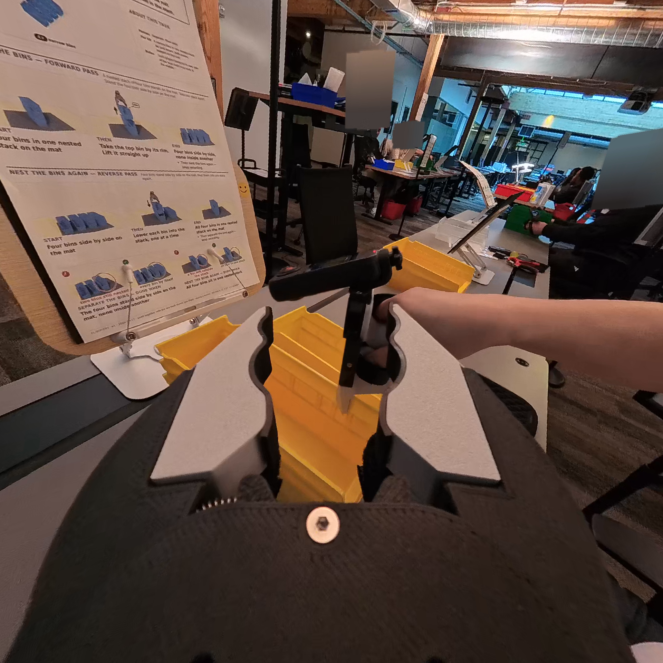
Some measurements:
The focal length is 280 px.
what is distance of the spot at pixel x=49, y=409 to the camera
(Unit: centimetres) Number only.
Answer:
41.0
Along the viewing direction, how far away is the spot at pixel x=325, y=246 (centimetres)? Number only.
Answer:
121.5
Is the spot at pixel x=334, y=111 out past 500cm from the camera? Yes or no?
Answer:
No.
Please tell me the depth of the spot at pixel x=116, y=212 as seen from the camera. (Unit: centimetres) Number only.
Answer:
34.8
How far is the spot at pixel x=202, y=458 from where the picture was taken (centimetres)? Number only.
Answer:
6.5
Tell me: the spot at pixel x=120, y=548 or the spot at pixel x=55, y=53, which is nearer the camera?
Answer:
spot at pixel x=120, y=548
